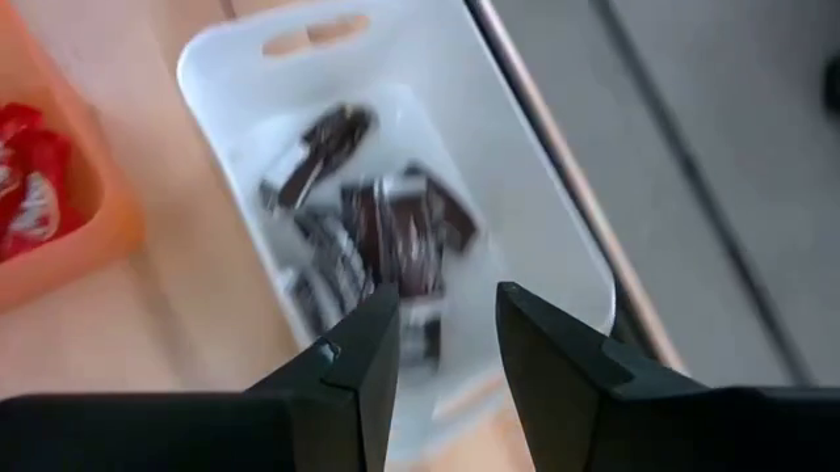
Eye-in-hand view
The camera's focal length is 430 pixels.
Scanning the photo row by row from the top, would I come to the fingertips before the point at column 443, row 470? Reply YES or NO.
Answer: YES
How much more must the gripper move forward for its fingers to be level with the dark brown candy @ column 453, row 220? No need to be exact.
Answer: approximately 0.14 meters
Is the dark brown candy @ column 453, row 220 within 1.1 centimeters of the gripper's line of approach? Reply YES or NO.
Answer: NO
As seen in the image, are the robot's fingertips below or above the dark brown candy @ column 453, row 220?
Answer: below
